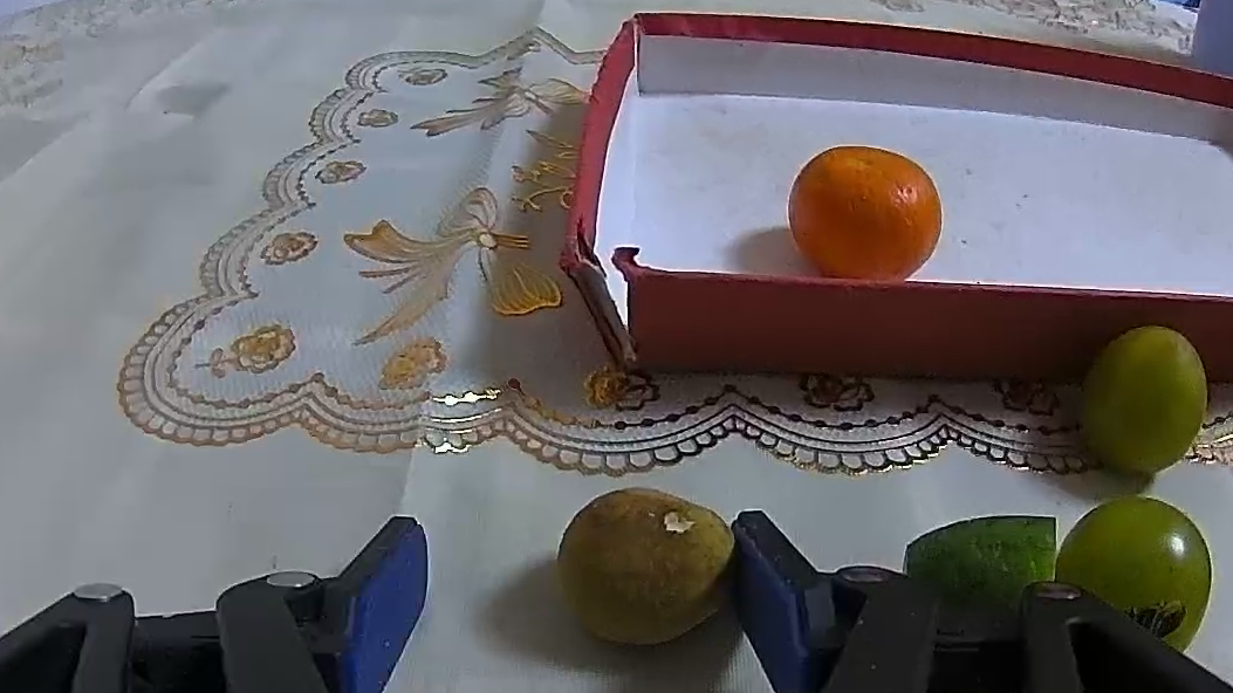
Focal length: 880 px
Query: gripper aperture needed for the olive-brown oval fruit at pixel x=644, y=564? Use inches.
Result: The width across the olive-brown oval fruit at pixel x=644, y=564 works out to 1.1 in.
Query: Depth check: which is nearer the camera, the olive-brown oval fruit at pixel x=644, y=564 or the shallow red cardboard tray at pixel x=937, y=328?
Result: The nearer to the camera, of the olive-brown oval fruit at pixel x=644, y=564 and the shallow red cardboard tray at pixel x=937, y=328, is the olive-brown oval fruit.
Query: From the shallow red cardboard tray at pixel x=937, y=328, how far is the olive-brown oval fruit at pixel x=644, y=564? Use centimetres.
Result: In the real scene, the shallow red cardboard tray at pixel x=937, y=328 and the olive-brown oval fruit at pixel x=644, y=564 are separated by 9.8 cm, point to point.
